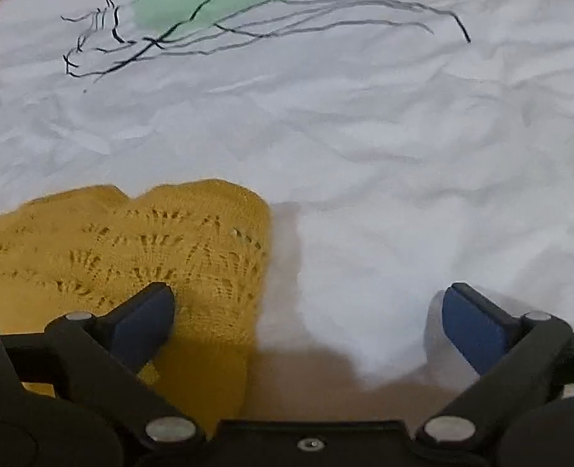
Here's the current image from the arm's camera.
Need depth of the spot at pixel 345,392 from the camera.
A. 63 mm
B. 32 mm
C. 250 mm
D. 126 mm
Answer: D. 126 mm
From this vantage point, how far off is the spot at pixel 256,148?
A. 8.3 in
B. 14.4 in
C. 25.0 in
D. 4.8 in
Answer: A. 8.3 in
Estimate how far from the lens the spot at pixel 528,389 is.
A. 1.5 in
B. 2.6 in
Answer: B. 2.6 in
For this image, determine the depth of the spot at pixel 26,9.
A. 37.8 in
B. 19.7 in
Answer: B. 19.7 in
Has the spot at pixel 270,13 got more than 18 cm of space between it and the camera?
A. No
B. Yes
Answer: B. Yes
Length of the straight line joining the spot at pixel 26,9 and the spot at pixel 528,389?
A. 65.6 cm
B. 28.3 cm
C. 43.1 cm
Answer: A. 65.6 cm
